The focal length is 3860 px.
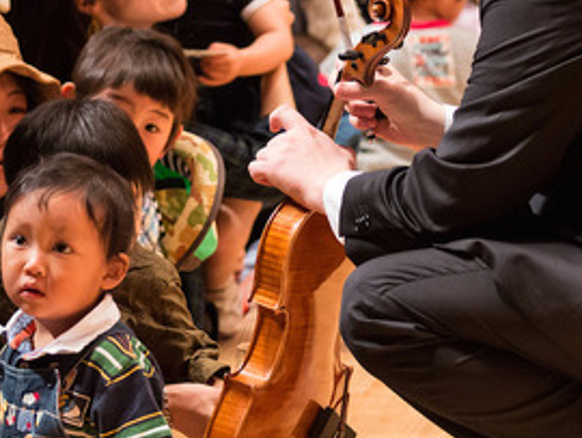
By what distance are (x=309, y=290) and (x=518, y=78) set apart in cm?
66

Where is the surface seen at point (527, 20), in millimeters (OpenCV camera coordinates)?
(327, -275, 5341)

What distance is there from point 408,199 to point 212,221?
1941 millimetres

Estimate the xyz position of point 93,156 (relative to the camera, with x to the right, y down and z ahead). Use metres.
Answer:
(-0.31, -0.10, 6.10)

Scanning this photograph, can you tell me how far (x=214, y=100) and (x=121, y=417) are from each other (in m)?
3.34

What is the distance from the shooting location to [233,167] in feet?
27.5

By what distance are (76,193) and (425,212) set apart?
1.65 ft

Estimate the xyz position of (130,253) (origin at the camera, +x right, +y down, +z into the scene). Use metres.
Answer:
(-0.26, 0.06, 6.22)

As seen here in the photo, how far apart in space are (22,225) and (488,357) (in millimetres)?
688

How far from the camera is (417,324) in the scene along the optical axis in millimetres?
5506

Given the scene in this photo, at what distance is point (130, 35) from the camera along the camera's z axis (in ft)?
23.1

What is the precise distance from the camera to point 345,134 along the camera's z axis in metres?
9.30

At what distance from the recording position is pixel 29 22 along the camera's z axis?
786 centimetres

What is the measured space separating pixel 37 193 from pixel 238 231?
2987 mm

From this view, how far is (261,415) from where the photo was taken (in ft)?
18.8

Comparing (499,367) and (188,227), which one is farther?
(188,227)

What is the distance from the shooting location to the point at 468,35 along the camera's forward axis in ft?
27.6

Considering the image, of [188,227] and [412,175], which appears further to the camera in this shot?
[188,227]

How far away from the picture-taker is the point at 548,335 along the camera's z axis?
5.35 meters

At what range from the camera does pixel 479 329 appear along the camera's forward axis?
214 inches

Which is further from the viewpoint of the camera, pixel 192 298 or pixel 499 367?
pixel 192 298
